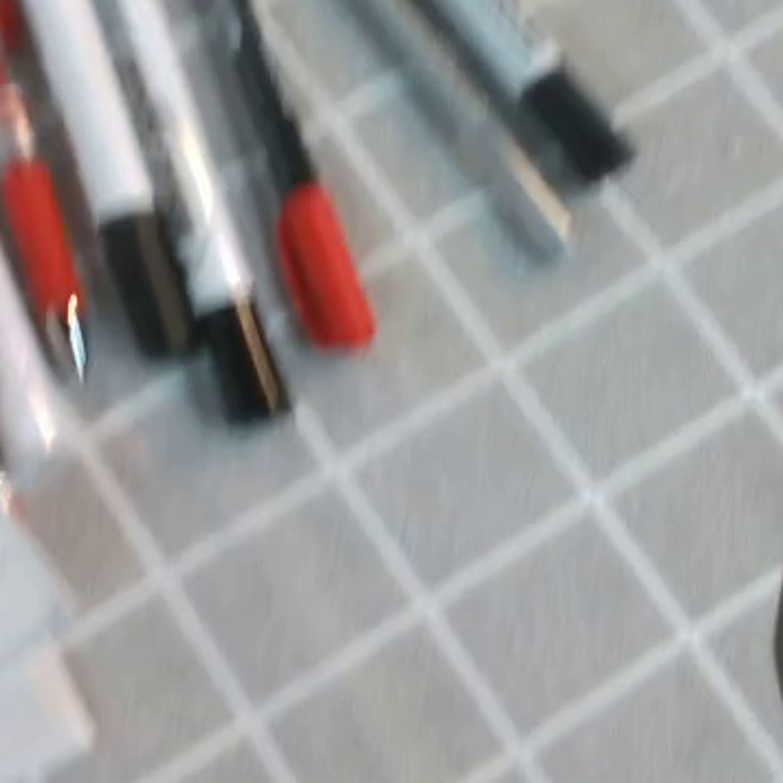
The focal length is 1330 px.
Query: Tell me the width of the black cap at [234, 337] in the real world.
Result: 1.4 cm wide.
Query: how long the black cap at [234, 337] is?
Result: Around 2.7 cm, longest side.
